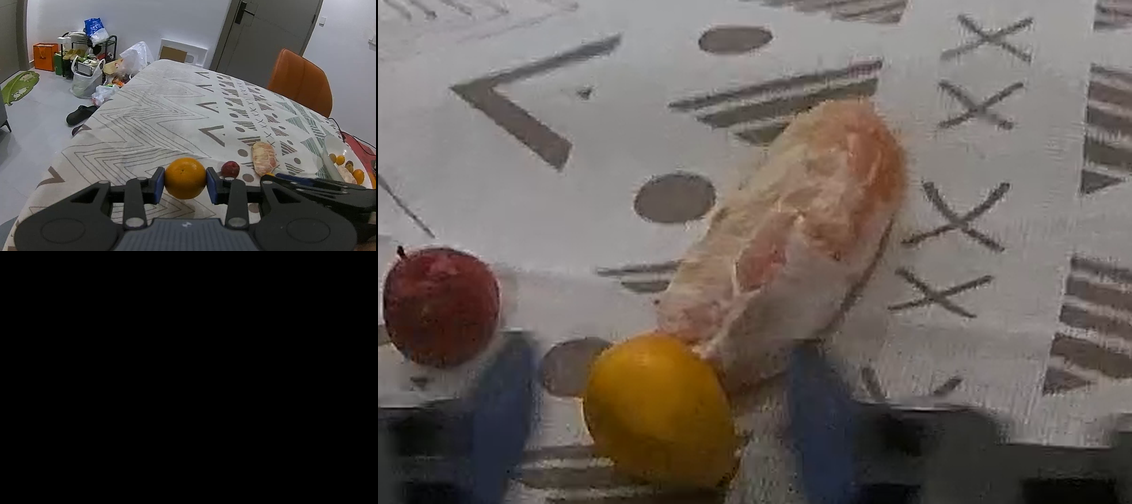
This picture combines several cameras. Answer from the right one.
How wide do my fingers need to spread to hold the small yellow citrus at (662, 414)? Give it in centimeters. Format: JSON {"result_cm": 2.5}
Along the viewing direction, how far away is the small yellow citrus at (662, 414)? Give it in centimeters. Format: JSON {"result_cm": 15.6}
